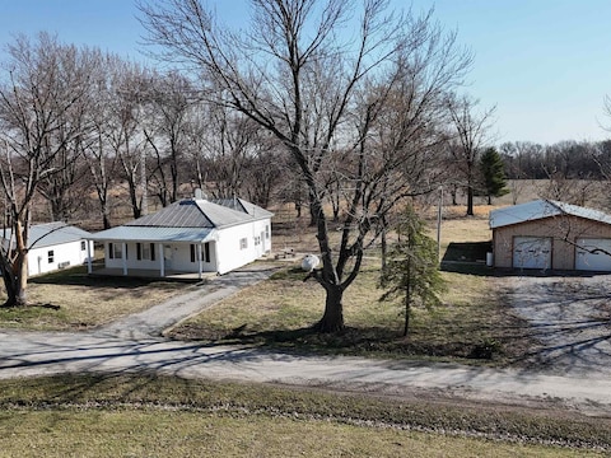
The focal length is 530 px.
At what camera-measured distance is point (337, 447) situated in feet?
28.6

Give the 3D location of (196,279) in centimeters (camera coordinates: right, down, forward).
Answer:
(-513, 237, 2527)

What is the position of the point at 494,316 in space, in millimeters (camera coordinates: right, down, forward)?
(6559, 3022, 18194)

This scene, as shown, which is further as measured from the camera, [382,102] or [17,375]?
[382,102]

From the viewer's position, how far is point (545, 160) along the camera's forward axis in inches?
2919

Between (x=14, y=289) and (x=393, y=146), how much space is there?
14773 mm

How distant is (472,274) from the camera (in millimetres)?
26541

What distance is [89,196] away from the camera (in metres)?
50.5

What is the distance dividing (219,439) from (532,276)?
2103 centimetres

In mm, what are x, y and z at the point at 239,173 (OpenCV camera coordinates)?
(-5661, -4804, 46218)

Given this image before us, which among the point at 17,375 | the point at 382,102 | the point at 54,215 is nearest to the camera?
the point at 17,375

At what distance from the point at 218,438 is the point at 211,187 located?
139 feet

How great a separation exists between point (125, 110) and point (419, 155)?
27.1 m

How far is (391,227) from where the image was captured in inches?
610

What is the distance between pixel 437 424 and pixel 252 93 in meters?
9.87

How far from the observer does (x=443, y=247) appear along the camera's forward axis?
116 feet

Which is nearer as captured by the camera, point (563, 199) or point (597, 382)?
point (597, 382)

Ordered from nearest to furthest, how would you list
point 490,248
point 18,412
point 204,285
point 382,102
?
point 18,412, point 382,102, point 204,285, point 490,248

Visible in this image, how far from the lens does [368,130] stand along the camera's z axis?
52.0 feet

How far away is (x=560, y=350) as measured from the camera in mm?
14256

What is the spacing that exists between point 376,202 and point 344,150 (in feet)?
6.67

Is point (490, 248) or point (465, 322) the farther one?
point (490, 248)

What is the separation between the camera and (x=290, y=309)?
1951cm
